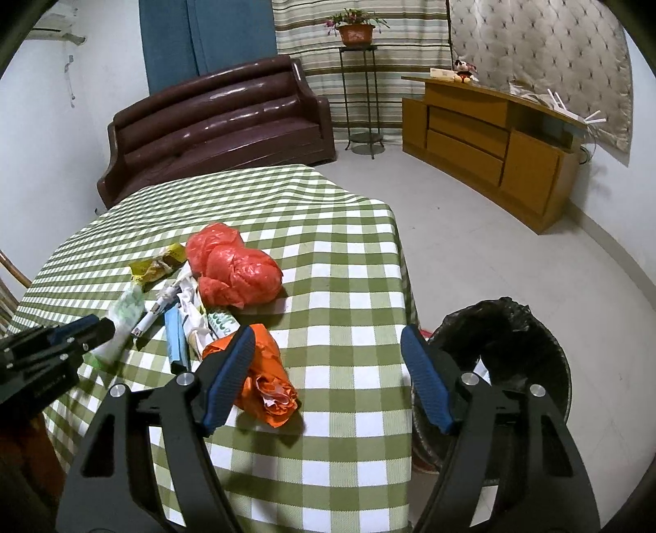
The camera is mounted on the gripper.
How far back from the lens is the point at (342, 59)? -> About 1538 mm
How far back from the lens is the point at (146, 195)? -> About 487 mm
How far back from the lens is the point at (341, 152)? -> About 2075 mm
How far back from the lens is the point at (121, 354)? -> About 161 mm
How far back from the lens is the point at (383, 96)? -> About 1800 mm
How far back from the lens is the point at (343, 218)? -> About 255 mm
